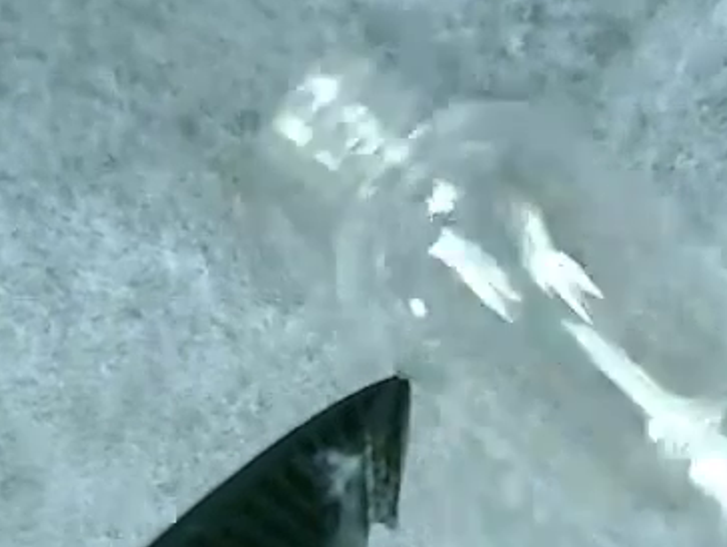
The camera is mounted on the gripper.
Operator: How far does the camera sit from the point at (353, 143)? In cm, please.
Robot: About 13.7 cm.
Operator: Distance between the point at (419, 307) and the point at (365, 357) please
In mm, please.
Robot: 14 mm
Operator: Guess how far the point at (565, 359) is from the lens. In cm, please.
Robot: It's 14.9 cm away.
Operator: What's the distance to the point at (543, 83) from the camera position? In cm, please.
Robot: Approximately 12.8 cm.
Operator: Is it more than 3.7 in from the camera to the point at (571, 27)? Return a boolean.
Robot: true
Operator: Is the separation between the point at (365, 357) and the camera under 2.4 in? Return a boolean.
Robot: false
